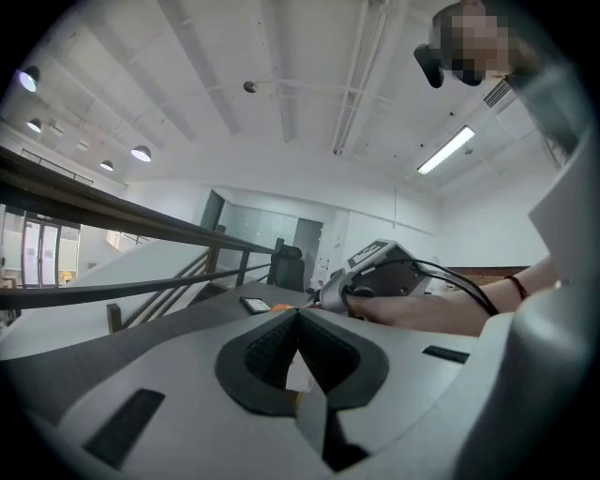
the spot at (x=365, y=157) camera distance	108.5 in.
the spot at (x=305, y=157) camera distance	113.3 in.
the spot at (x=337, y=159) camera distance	111.6 in.
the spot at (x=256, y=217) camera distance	182.5 in.
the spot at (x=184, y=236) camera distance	17.0 in.
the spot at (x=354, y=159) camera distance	110.5 in.
